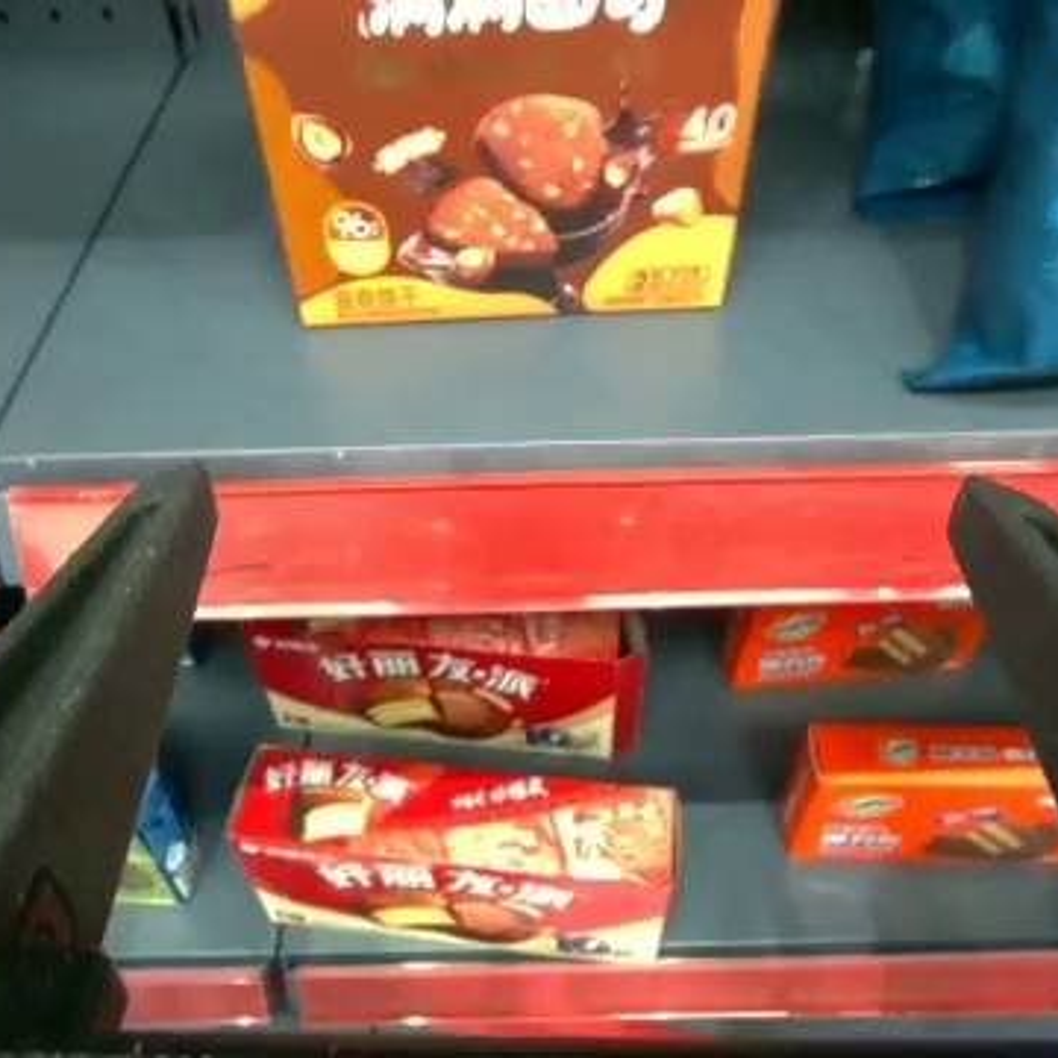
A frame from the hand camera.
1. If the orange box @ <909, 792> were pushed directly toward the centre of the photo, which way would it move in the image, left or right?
left
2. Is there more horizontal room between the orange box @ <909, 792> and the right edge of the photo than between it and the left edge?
no
